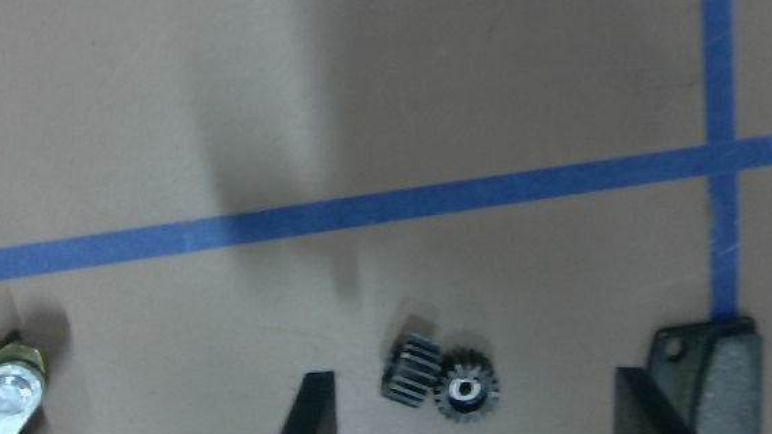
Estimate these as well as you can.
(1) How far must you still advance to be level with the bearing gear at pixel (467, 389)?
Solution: 45 mm
